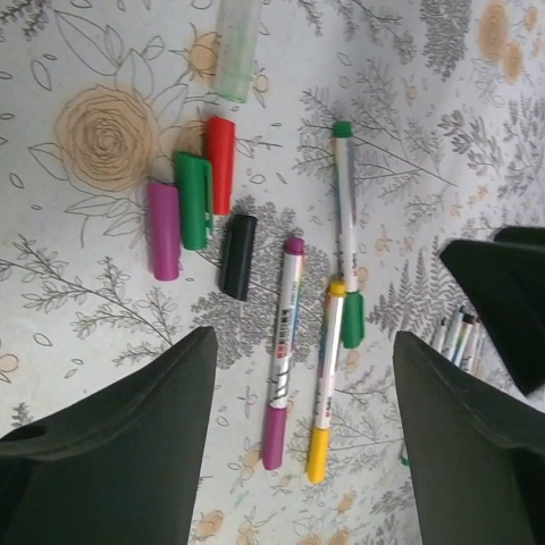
**Question:** how far is the hand from the magenta cap located at (162,193) at the finger tips
Answer in cm.
**Answer:** 9.2 centimetres.

**Question:** does the tool need to go right to center on the yellow-capped pen located at (337,288)
**Answer:** Yes.

**Question:** Given the gripper's current pointing direction, how far ahead of the fingertips is the yellow-capped pen located at (337,288), in cm?
**Answer:** 10.1 centimetres.

